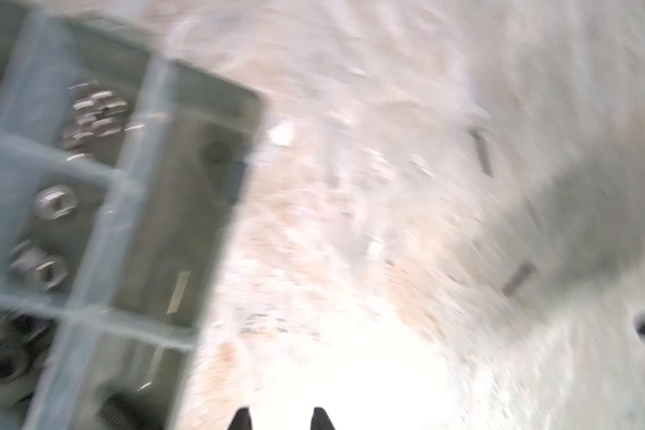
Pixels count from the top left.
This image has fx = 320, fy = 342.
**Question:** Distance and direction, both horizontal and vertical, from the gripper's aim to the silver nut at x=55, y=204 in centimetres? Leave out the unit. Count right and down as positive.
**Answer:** -14.8, -1.2

